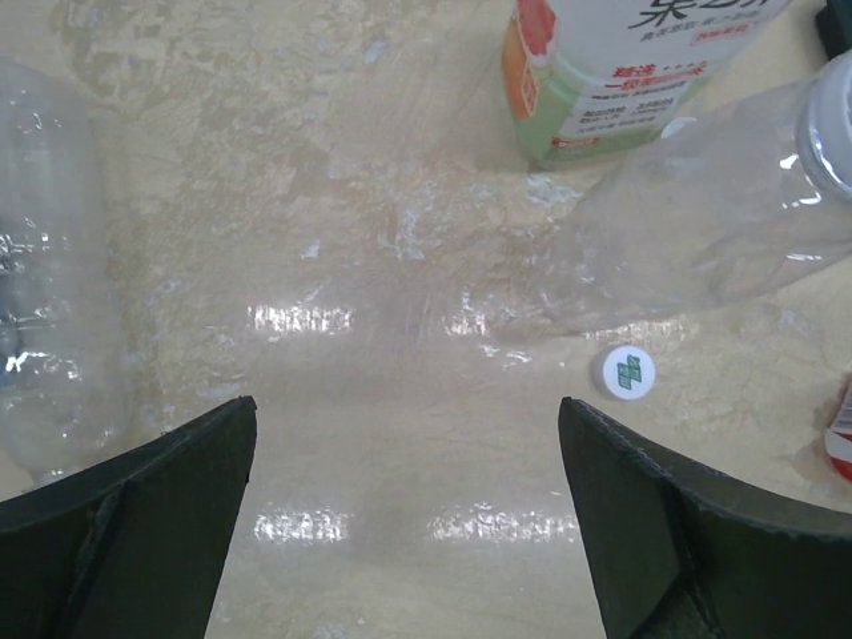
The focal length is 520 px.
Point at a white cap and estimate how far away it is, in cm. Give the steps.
Position in the image: (622, 369)
Edges: (593, 372), (655, 372)
Size in the image = 655 - 593 = 62 px
Physical size ~ 3.2 cm
Depth = focal length * physical size / size in the image = 520 * 3.2 / 62 = 26.8 cm
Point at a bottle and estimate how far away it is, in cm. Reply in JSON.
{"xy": [728, 209], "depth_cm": 11.8}
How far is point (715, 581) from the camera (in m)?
0.07
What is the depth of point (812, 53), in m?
0.30
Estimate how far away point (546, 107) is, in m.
0.23
